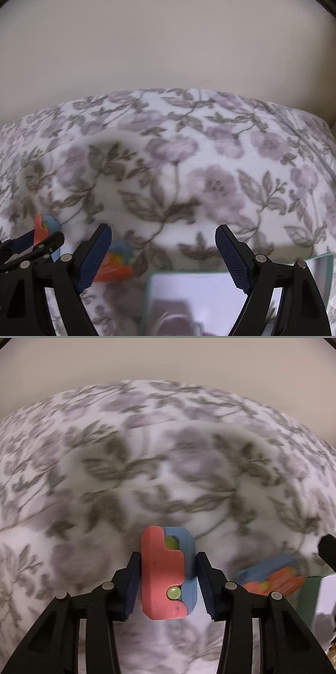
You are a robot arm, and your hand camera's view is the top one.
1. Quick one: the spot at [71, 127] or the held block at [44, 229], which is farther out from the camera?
spot at [71, 127]
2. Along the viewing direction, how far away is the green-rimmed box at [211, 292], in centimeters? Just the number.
12.1
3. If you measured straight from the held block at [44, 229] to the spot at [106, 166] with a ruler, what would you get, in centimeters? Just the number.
12.1
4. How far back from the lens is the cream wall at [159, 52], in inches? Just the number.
9.7
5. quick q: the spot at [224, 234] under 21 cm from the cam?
Yes
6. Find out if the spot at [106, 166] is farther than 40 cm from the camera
No
